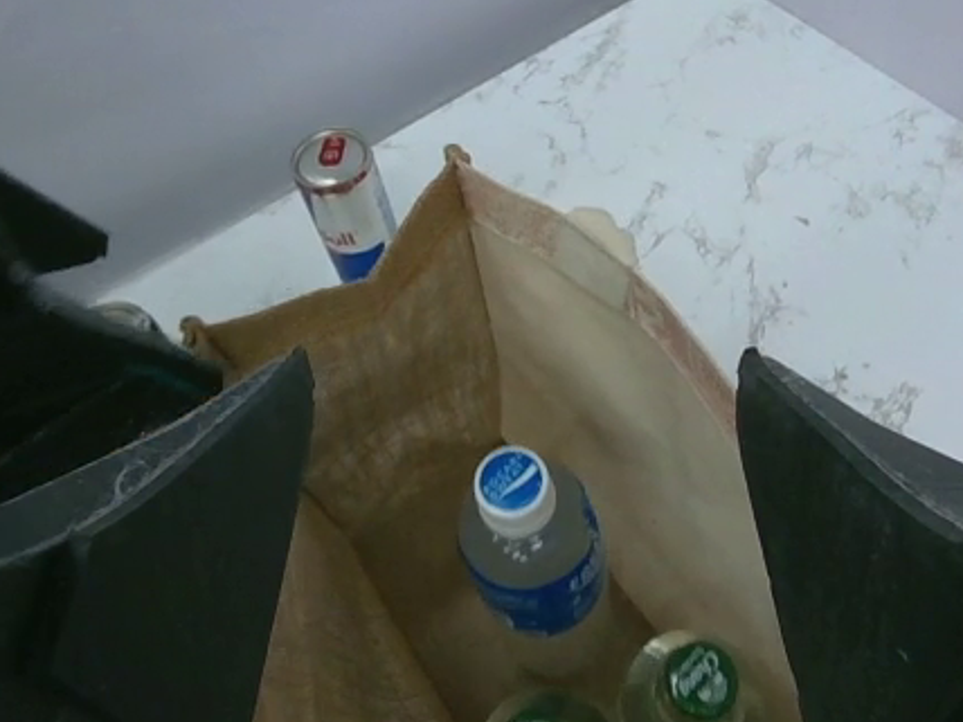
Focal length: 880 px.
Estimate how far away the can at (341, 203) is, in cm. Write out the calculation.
Actual span ~ 4.8 cm
Opposite edges: (313, 217), (381, 186)
Span in pixels = sqrt((381 - 313)**2 + (217 - 186)**2) = 75 px
Depth = focal length * actual span / span in pixels = 880 * 4.8 / 75 = 56.3 cm
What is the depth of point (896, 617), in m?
0.085
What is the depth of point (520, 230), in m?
0.373
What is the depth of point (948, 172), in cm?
67.8
